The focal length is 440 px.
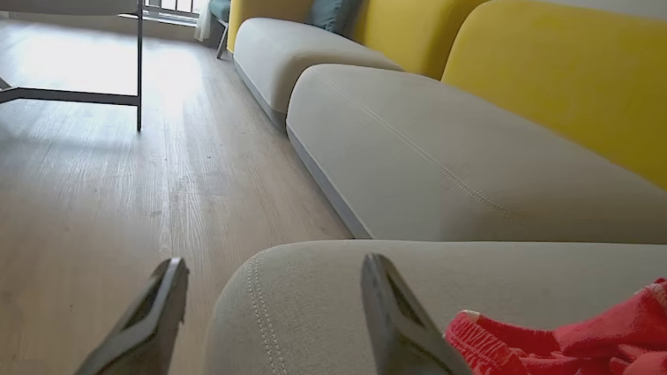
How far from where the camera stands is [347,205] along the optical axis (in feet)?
3.57

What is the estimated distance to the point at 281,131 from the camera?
1755 mm

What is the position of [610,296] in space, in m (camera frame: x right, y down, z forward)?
(0.267, 0.106, 0.459)

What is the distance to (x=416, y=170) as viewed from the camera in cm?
83.8

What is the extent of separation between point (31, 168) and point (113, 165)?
220 mm

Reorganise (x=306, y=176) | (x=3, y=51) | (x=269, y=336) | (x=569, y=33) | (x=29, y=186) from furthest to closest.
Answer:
(x=3, y=51)
(x=306, y=176)
(x=569, y=33)
(x=29, y=186)
(x=269, y=336)

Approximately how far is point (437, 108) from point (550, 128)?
33.5 cm

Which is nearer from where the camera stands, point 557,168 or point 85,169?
point 557,168

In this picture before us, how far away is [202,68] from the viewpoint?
95.67 inches

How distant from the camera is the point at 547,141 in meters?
1.00

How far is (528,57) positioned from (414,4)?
65.5cm

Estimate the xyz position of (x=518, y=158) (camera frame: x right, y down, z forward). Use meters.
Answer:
(0.336, -0.053, 0.858)

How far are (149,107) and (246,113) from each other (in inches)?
16.12

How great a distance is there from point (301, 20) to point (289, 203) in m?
1.63

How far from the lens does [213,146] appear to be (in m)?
1.51

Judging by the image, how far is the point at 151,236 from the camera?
969 mm

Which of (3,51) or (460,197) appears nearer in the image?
(460,197)

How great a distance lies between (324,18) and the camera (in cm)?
230.3

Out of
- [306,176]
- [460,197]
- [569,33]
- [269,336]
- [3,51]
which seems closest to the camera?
[269,336]

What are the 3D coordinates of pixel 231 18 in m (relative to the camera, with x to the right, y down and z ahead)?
(-0.613, -1.020, 2.597)

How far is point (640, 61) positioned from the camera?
1052 mm

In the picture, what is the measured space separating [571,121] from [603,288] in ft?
2.67

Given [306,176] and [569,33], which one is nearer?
[569,33]
